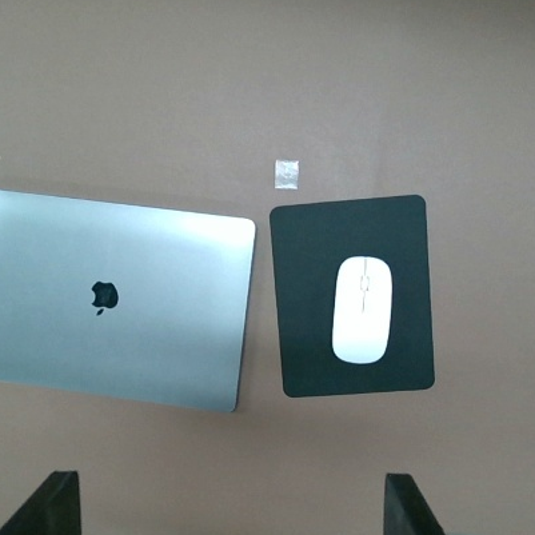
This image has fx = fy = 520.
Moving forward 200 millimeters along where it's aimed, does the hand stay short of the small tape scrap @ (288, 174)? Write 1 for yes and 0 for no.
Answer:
1
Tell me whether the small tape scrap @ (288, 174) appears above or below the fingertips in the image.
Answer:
above
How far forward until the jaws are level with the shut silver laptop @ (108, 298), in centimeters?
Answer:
39.8
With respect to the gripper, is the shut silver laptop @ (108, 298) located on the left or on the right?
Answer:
left
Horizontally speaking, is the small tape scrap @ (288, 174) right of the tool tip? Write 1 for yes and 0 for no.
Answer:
1
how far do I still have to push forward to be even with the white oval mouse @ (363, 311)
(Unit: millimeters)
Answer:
389
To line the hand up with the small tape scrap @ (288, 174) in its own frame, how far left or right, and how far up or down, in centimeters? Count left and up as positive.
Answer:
(-3.4, 15.0)
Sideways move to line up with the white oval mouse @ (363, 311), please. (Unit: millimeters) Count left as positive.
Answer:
-114
